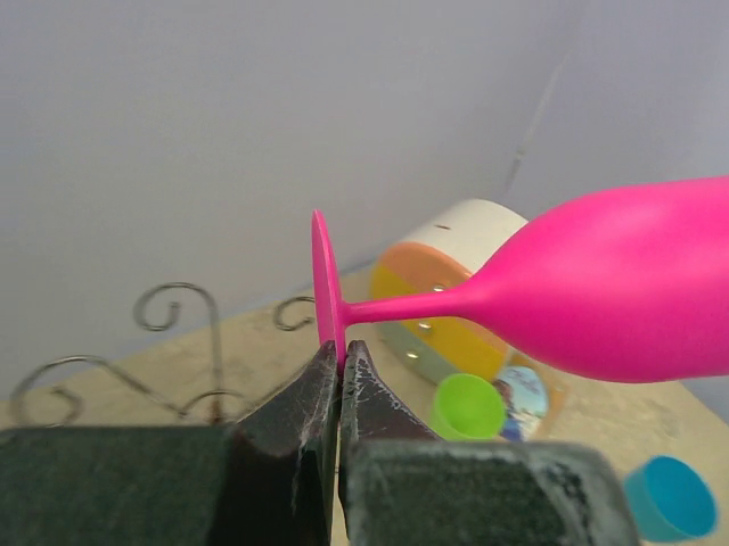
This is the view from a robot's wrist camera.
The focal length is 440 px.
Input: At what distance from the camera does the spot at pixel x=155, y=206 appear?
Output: I'd say 55.5 centimeters.
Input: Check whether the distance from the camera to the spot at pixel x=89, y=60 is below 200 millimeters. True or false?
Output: false
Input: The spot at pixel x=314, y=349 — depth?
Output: Looks like 73.5 centimeters.
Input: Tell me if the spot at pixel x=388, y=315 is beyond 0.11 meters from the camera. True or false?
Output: true
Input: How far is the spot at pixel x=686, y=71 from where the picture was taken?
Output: It's about 68.1 centimeters away.
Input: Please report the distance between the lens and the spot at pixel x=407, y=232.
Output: 92.4 centimeters from the camera.
